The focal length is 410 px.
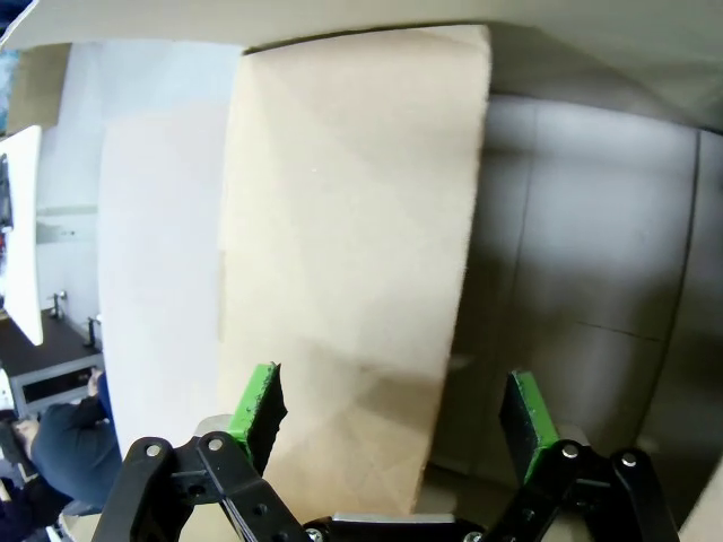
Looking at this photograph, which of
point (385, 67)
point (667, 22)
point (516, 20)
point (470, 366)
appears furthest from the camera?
point (470, 366)

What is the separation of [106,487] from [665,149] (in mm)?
1892

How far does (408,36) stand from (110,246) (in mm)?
469

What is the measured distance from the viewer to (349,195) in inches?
5.70

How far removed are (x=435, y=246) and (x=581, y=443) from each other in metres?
0.076

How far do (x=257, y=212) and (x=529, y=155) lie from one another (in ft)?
0.499

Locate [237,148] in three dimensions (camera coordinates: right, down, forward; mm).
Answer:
(-57, -59, 176)

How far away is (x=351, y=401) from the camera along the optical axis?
160mm

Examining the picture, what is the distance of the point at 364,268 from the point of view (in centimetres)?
14.6

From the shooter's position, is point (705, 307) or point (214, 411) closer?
point (705, 307)

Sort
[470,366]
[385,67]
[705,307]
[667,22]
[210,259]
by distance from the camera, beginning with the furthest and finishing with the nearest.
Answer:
[210,259] → [470,366] → [705,307] → [385,67] → [667,22]

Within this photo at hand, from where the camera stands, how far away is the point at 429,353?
0.457 feet

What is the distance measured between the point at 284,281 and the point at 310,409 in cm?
5.7

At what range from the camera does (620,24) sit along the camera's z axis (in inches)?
3.17

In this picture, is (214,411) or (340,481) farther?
(214,411)

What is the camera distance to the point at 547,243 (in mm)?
214

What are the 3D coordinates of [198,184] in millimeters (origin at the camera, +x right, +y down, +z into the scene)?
(-152, -86, 352)

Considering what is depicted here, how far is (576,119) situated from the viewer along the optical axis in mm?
197

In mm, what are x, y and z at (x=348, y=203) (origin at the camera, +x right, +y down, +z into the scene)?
(-5, -26, 145)

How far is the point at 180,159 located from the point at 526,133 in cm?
31.3

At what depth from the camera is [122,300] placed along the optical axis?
17.55 inches

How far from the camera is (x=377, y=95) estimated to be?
0.133 meters
